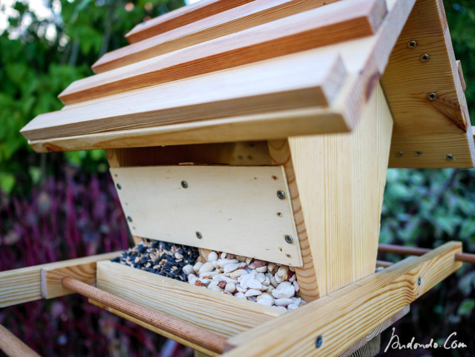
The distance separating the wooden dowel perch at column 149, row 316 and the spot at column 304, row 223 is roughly 6.6 inches.
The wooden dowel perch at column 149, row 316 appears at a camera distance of 21.8 inches.
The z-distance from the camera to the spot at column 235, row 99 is 17.6 inches.
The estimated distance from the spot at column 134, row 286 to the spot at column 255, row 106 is 12.9 inches.
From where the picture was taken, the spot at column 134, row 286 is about 26.9 inches away.
